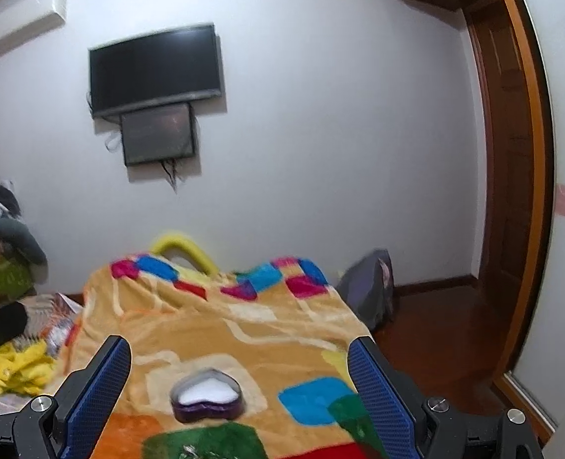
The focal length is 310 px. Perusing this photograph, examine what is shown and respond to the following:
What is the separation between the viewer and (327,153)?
1.68 meters

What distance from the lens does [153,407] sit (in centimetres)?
36.7

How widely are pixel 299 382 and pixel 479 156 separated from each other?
6.902 feet

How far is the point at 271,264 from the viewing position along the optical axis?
1032 mm

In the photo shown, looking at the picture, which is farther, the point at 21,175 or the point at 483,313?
the point at 483,313

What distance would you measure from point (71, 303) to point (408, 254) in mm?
1908

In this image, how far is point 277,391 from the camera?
41.1 centimetres

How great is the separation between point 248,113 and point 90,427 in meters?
1.66

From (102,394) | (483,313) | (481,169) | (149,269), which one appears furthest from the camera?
(481,169)

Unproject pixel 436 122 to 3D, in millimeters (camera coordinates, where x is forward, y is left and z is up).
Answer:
(1740, -1017, 702)

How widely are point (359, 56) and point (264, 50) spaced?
561 millimetres

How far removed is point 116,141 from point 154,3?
894mm

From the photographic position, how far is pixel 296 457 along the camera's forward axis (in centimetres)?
27.6

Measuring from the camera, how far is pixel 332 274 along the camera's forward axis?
1842 mm

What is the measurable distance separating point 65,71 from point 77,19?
37.7 cm

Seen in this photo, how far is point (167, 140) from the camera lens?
57.68 inches

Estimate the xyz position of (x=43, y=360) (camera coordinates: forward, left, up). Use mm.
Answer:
(538, 585, -317)

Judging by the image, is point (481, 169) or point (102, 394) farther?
point (481, 169)

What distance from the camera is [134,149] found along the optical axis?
1.44m

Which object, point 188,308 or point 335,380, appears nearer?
point 335,380

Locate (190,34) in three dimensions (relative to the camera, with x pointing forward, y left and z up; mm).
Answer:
(1362, 443, 1068)

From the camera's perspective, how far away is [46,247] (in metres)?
1.52

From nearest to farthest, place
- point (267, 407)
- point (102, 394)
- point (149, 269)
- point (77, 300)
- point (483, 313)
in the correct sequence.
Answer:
point (102, 394) → point (267, 407) → point (149, 269) → point (77, 300) → point (483, 313)
